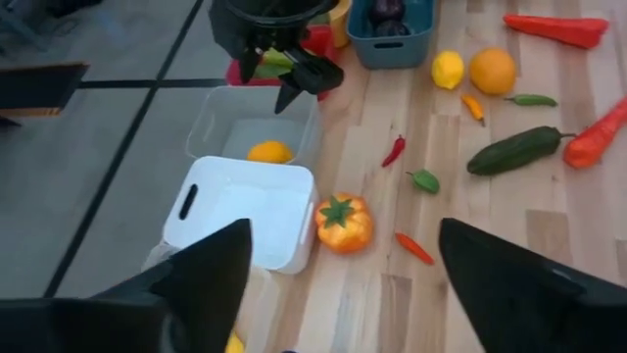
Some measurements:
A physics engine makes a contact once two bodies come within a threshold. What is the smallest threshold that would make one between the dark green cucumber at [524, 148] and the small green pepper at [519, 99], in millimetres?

65

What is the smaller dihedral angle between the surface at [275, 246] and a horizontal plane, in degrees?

0

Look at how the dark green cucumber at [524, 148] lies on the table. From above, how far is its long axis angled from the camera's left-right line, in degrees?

16

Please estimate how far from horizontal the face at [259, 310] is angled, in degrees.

2

